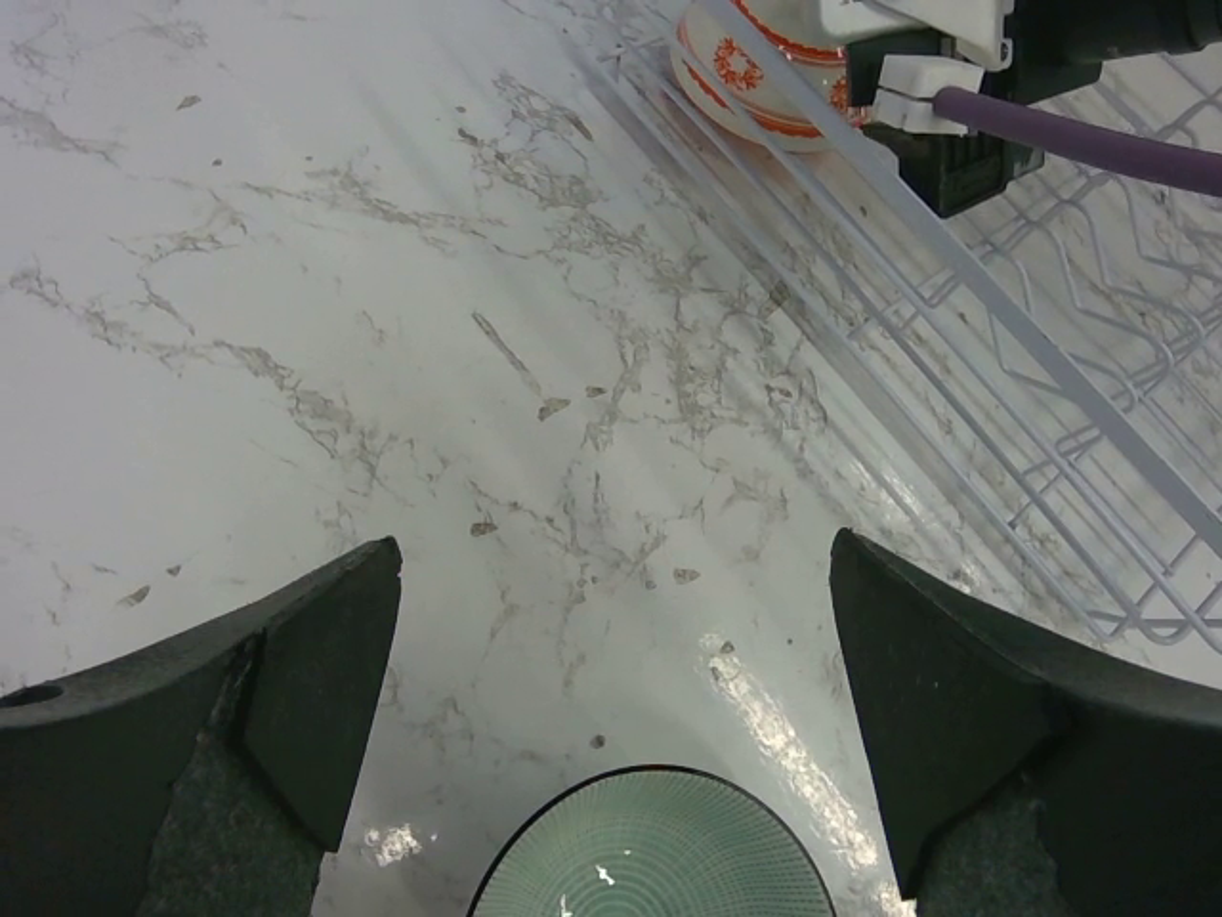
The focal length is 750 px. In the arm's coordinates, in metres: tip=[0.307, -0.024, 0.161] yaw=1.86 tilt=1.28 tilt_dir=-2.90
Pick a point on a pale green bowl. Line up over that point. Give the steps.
Pale green bowl: at (642, 841)
Going straight down, the gripper lands at: (562, 662)
Error right in the picture ≈ 0.028 m
Error up in the picture ≈ -0.063 m
Picture right, in the arm's axes = (cos(yaw), sin(yaw)) = (cos(1.86), sin(1.86)) = (-0.285, 0.958)
Picture up, in the arm's axes = (-sin(yaw), cos(yaw)) = (-0.958, -0.285)
Move = error right × picture right + error up × picture up = 0.028 × (-0.285, 0.958) + (-0.063) × (-0.958, -0.285) = (0.052, 0.045) m
Goal = tip + move = (0.307, -0.024) + (0.052, 0.045) = (0.359, 0.021) m
Distance to move = √(0.052² + 0.045²) = 0.069 m
Lined up before moving (within 0.02 m)? 0.069 ≥ 0.02, so no
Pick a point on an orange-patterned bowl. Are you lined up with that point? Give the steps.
Orange-patterned bowl: at (739, 77)
Going straight down, the gripper lands at: (562, 662)
Error right in the picture ≈ 0.072 m
Error up in the picture ≈ 0.261 m
Picture right, in the arm's axes = (cos(yaw), sin(yaw)) = (cos(1.86), sin(1.86)) = (-0.285, 0.958)
Picture up, in the arm's axes = (-sin(yaw), cos(yaw)) = (-0.958, -0.285)
Move = error right × picture right + error up × picture up = 0.072 × (-0.285, 0.958) + 0.261 × (-0.958, -0.285) = (-0.271, -0.005) m
Goal = tip + move = (0.307, -0.024) + (-0.271, -0.005) = (0.036, -0.029) m
Distance to move = √((-0.271)² + (-0.005)²) = 0.271 m
Lined up (within 0.02 m)? 0.271 ≥ 0.02, so no
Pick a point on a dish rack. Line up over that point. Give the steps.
Dish rack: at (1033, 291)
Going straight down, the gripper lands at: (562, 662)
Error right in the picture ≈ 0.253 m
Error up in the picture ≈ 0.202 m
Picture right, in the arm's axes = (cos(yaw), sin(yaw)) = (cos(1.86), sin(1.86)) = (-0.285, 0.958)
Picture up, in the arm's axes = (-sin(yaw), cos(yaw)) = (-0.958, -0.285)
Move = error right × picture right + error up × picture up = 0.253 × (-0.285, 0.958) + 0.202 × (-0.958, -0.285) = (-0.266, 0.185) m
Goal = tip + move = (0.307, -0.024) + (-0.266, 0.185) = (0.041, 0.161) m
Distance to move = √((-0.266)² + 0.185²) = 0.324 m
Lined up before moving (within 0.02 m)? 0.324 ≥ 0.02, so no
